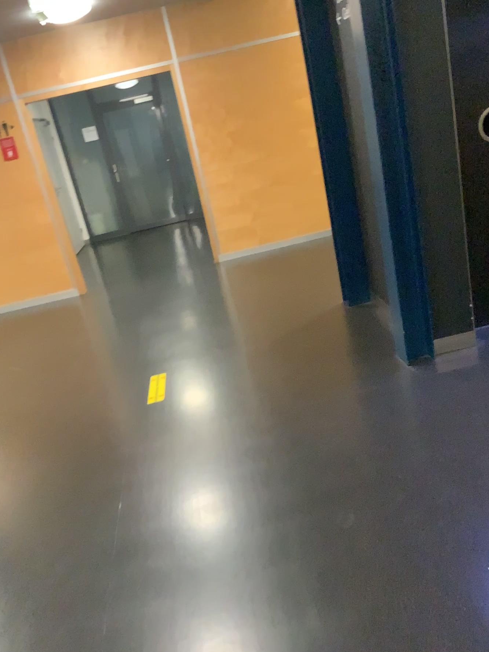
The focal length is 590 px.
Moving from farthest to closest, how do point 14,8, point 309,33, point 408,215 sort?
1. point 14,8
2. point 309,33
3. point 408,215

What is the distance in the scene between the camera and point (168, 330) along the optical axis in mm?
4498

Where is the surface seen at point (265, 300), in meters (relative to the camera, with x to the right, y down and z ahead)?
(0.16, -0.20, 4.63)

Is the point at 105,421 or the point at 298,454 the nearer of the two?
the point at 298,454

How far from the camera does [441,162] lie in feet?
9.43

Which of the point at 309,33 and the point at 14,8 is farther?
the point at 14,8

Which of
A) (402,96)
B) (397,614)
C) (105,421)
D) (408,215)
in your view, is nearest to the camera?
(397,614)

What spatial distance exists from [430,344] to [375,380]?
385 mm

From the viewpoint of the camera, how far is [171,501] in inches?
96.3

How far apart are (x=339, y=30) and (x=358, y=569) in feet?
9.81

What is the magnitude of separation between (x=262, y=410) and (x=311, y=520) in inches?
36.3

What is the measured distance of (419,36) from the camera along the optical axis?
106 inches

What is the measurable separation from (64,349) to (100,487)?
7.25 ft

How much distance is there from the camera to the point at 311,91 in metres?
3.79

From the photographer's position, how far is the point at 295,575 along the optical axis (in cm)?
193

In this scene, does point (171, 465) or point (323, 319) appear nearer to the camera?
point (171, 465)

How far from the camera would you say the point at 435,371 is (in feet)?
9.91

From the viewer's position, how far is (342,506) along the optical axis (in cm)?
220

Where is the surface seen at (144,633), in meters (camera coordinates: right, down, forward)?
(-0.31, 0.96, 1.84)

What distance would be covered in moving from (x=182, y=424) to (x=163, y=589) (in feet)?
3.73

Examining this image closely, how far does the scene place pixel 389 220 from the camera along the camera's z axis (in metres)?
2.96

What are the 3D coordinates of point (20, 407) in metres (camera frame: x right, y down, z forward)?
(-1.42, 0.52, 3.72)

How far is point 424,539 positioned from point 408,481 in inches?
12.2
